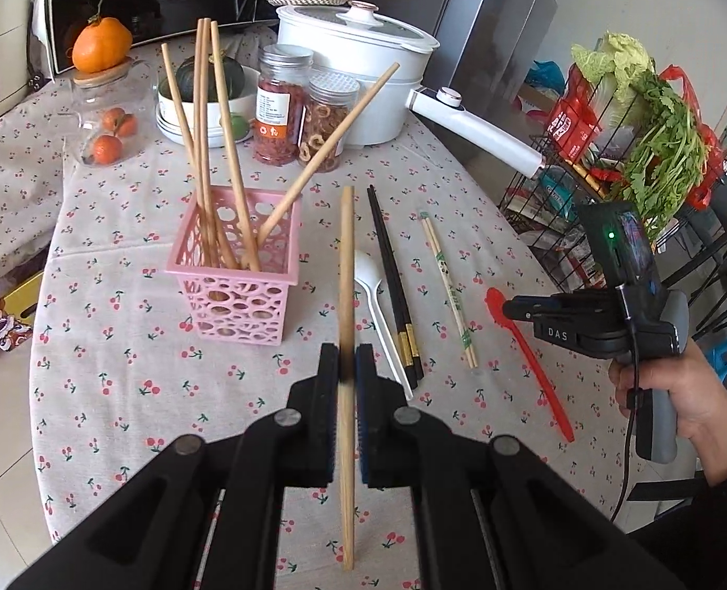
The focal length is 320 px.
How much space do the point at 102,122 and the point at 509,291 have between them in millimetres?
548

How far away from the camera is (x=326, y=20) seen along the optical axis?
0.298 meters

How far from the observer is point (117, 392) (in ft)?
0.617

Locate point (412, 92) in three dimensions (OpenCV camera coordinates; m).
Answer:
(0.070, -0.272, 0.372)

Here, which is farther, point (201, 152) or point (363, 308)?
point (363, 308)

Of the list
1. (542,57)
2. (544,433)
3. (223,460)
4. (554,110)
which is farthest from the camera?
(542,57)

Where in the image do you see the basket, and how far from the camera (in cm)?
[237, 289], 18.1 cm

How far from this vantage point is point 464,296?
1.089 feet

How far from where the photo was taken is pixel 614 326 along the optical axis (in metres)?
0.168

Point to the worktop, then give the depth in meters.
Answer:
(113,362), 0.199 meters

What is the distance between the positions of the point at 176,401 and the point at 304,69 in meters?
0.338

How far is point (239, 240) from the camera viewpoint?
0.239 meters

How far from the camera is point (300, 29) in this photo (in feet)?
0.913

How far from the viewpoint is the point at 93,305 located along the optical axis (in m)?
0.213

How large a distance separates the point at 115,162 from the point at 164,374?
0.299 meters

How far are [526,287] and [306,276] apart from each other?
0.262m

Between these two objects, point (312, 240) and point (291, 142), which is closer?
point (312, 240)

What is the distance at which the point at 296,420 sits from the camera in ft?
0.247

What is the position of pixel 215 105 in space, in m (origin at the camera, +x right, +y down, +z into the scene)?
(-0.169, -0.216, 0.297)
